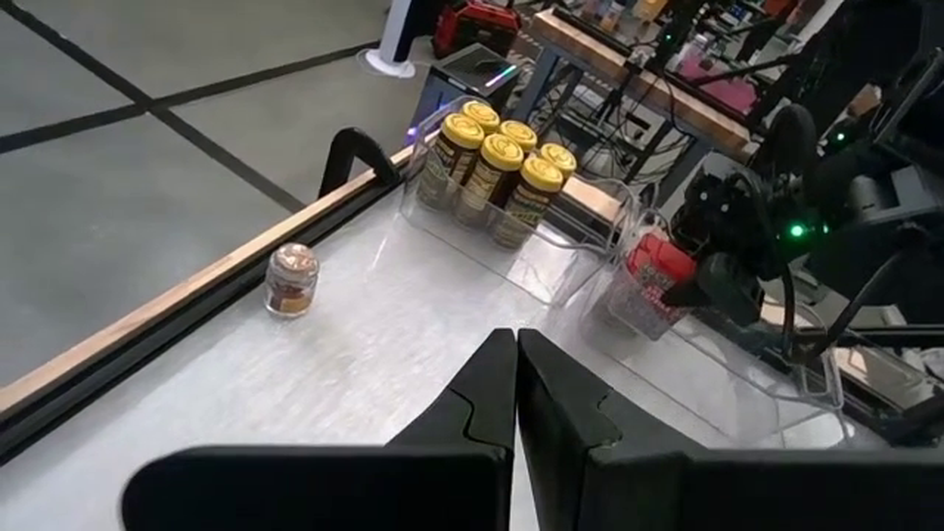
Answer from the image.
The real-world length of the yellow-lidded seasoning jar at (450, 157) comes to approximately 0.110 m.
Edge to edge, the yellow-lidded seasoning jar at (450, 157) spans 0.049 m.
